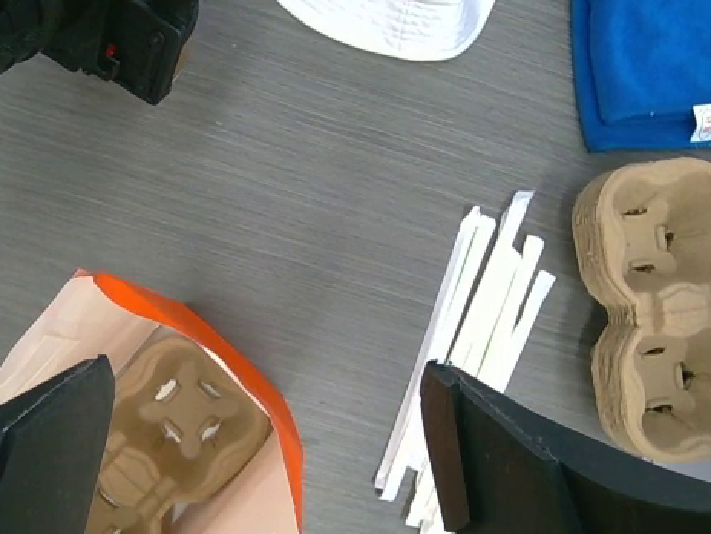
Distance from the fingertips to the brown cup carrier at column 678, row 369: forty-four centimetres.
